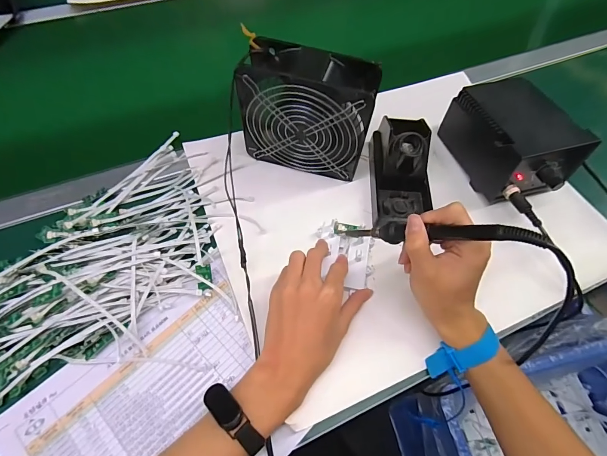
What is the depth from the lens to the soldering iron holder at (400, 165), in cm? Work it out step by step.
Opposite edges: (399, 118), (401, 220)
True size parallel to the image plane ≈ 13.1 cm
Apparent size = √((401 - 399)² + (220 - 118)²) = 102 px
Focal length ≈ 340 px
Distance from the camera = focal length × true size / apparent size = 340 × 13.1 / 102 = 43.7 cm
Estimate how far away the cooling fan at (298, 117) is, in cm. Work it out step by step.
Opposite edges: (234, 81), (373, 113)
True size parallel to the image plane ≈ 17.6 cm
Apparent size = √((373 - 234)² + (113 - 81)²) = 143 px
Distance from the camera = focal length × true size / apparent size = 340 × 17.6 / 143 = 41.8 cm
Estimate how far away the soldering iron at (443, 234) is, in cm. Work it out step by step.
Opposite edges: (334, 231), (548, 238)
True size parallel to the image plane ≈ 19.7 cm
Apparent size = √((548 - 334)² + (238 - 231)²) = 214 px
Distance from the camera = focal length × true size / apparent size = 340 × 19.7 / 214 = 31.3 cm
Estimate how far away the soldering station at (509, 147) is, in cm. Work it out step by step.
Opposite edges: (454, 97), (563, 185)
True size parallel to the image plane ≈ 19.0 cm
Apparent size = √((563 - 454)² + (185 - 97)²) = 140 px
Distance from the camera = focal length × true size / apparent size = 340 × 19.0 / 140 = 46.1 cm
